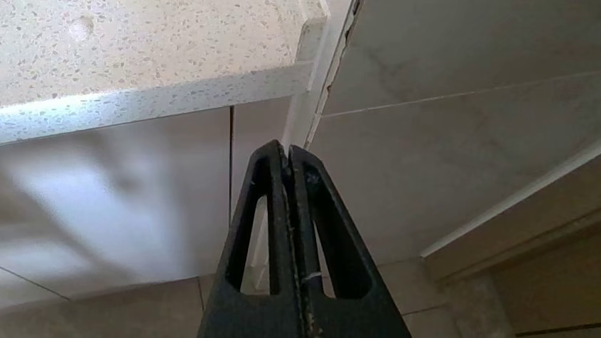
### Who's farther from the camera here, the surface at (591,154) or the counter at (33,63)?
The surface at (591,154)

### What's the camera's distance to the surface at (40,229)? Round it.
0.55 meters

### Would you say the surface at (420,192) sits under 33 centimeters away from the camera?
No

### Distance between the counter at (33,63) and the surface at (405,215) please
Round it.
0.66 meters

